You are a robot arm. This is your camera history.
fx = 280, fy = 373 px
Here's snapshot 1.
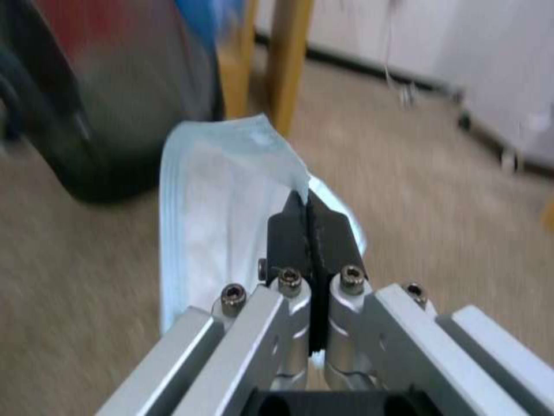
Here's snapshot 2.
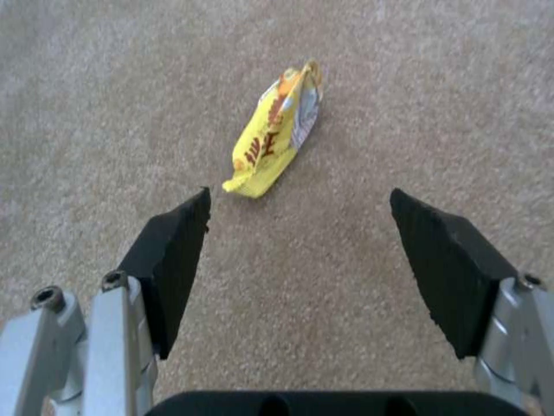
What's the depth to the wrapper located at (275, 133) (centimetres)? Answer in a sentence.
The camera depth at the wrapper located at (275, 133) is 22.0 cm.
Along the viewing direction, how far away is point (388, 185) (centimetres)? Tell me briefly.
Point (388, 185) sits 21.5 cm from the camera.
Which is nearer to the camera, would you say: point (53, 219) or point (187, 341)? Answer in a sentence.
When point (53, 219) and point (187, 341) are compared by distance to the camera, the closer is point (187, 341).
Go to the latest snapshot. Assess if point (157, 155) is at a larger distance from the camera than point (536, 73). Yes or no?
yes
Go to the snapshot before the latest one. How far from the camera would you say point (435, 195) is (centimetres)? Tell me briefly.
The distance between the lens and point (435, 195) is 65.8 cm.
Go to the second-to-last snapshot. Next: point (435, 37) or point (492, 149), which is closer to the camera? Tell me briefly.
Depth-wise, of point (435, 37) and point (492, 149), the nearer is point (492, 149).
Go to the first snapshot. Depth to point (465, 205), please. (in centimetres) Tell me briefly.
Point (465, 205) lies at roughly 66.6 cm from the camera.
